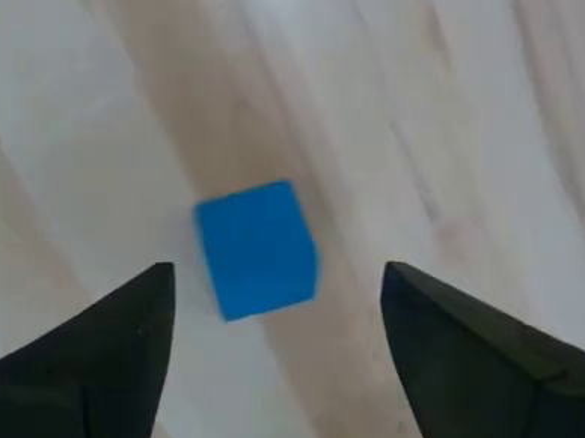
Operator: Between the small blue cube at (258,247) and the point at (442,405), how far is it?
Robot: The segment joining the point at (442,405) and the small blue cube at (258,247) has a length of 73mm.
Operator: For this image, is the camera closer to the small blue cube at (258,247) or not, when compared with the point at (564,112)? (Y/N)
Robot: Y.
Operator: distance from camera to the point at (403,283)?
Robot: From the viewpoint of this photo, the point at (403,283) is 97mm away.
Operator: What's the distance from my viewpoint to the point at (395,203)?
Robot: The point at (395,203) sits 164mm from the camera.
